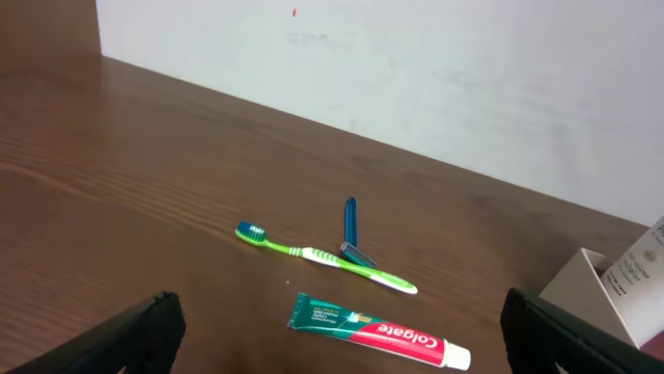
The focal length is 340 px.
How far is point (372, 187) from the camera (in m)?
0.48
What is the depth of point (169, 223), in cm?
32.6
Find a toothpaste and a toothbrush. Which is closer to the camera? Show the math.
Toothpaste: pixel (319, 317), depth ≈ 26.8 cm
Toothbrush: pixel (250, 233), depth ≈ 32.8 cm
Depths: 26.8 < 32.8
Closer to the camera: toothpaste
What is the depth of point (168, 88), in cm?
58.4
